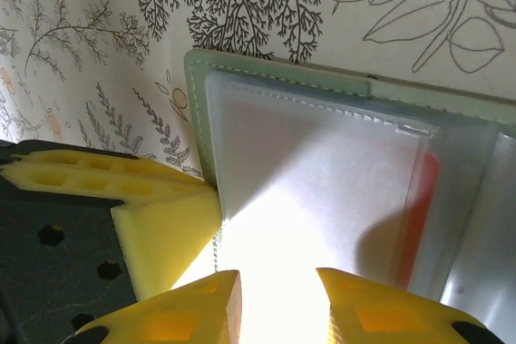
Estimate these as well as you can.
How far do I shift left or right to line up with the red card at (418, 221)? right: 1.2 inches
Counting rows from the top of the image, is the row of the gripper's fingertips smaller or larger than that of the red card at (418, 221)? larger
